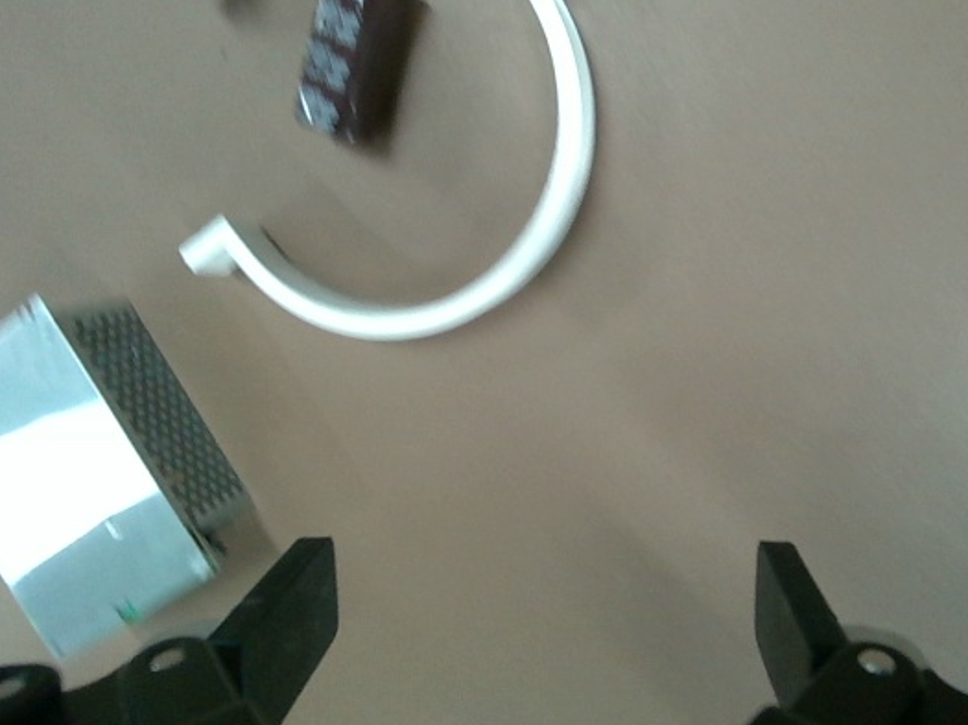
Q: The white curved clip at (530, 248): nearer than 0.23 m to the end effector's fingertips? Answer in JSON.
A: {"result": true}
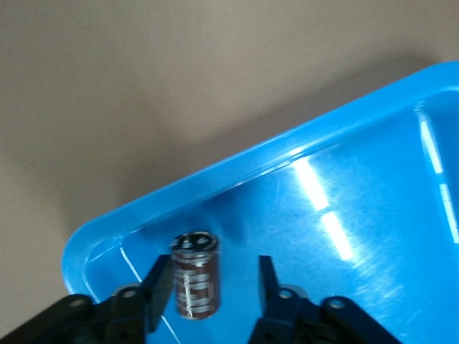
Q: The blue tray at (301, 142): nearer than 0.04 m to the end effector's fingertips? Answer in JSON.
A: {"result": false}
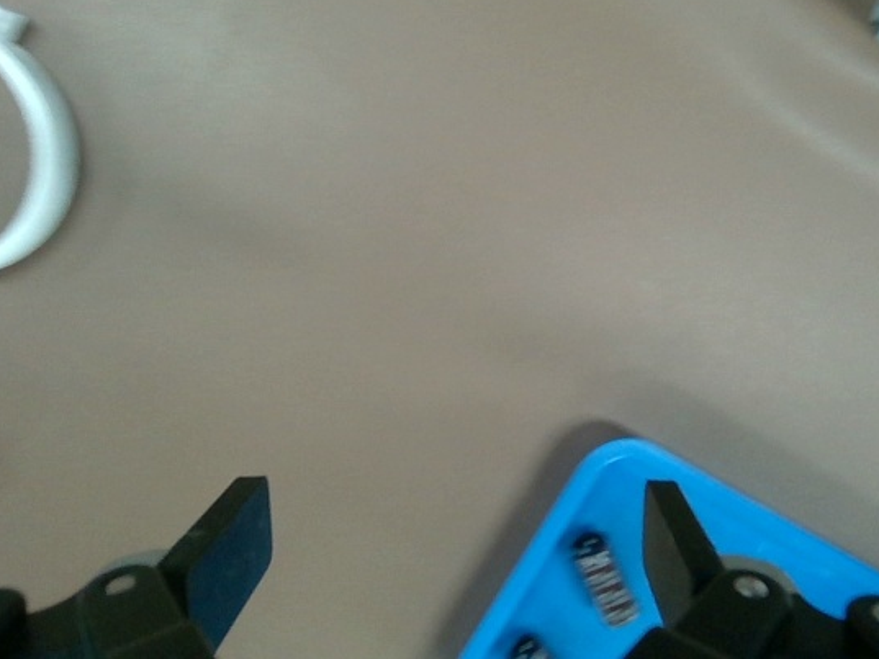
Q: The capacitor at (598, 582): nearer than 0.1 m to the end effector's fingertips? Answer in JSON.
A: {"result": false}
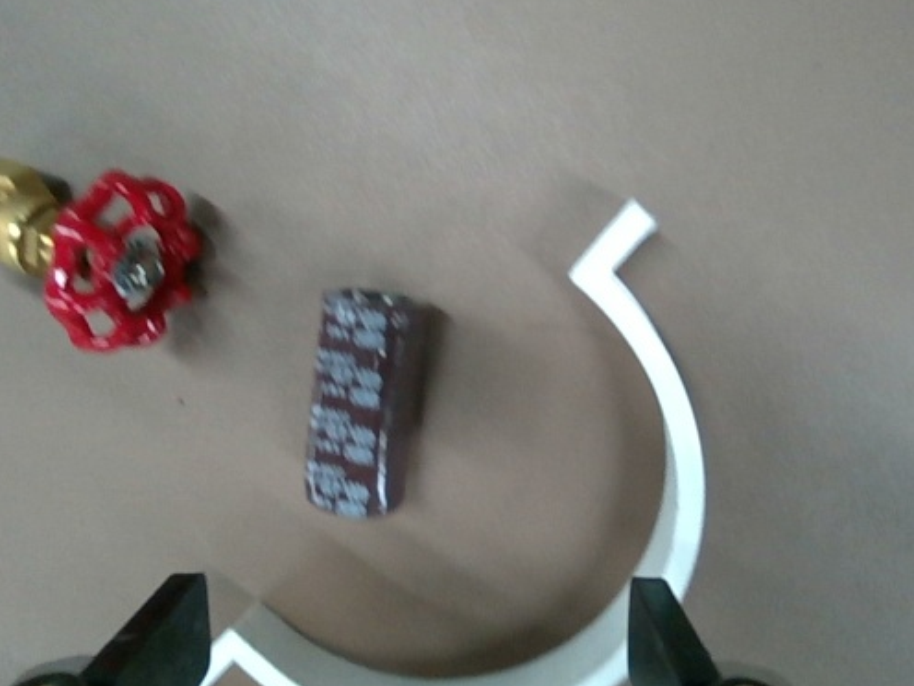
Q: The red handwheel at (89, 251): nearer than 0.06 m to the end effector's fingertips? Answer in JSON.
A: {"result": false}
